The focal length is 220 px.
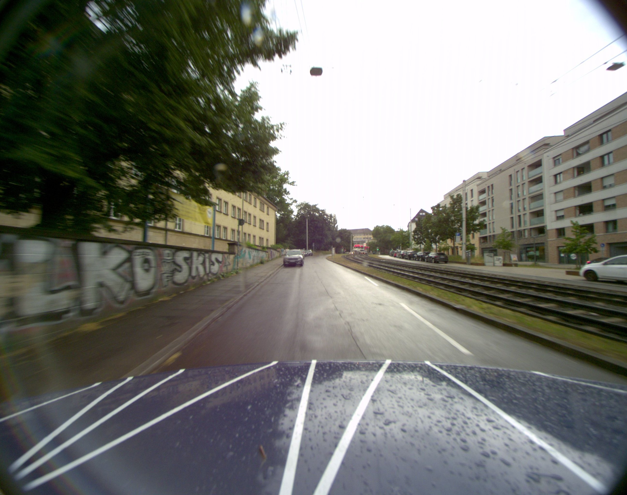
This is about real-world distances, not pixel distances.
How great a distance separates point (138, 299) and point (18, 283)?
2328 millimetres

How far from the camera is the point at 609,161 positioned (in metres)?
28.1

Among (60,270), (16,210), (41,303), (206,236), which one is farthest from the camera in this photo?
(206,236)

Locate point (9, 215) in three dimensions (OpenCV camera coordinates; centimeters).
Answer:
(-711, -79, 513)

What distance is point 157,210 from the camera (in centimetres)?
687

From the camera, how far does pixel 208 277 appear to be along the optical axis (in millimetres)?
9246

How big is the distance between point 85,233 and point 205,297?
11.5ft

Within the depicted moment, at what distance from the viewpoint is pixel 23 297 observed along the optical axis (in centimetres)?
310

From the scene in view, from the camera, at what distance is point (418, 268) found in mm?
17375

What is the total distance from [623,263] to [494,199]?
47.4 meters

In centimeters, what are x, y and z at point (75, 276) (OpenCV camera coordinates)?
(-413, 46, 380)

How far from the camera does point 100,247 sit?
13.8 feet

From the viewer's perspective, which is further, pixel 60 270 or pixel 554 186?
pixel 554 186

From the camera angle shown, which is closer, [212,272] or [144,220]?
[144,220]

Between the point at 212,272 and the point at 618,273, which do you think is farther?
the point at 618,273

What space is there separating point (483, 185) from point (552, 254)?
24196mm

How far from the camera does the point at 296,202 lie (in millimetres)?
79067

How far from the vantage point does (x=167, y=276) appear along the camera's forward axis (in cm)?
636

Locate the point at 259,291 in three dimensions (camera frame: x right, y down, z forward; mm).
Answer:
(-2205, 1667, 8841)

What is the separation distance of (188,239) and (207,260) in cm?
1853

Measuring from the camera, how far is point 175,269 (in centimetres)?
678

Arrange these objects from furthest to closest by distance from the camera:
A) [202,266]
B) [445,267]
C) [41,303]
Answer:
[445,267] > [202,266] > [41,303]

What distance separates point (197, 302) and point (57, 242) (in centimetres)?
323
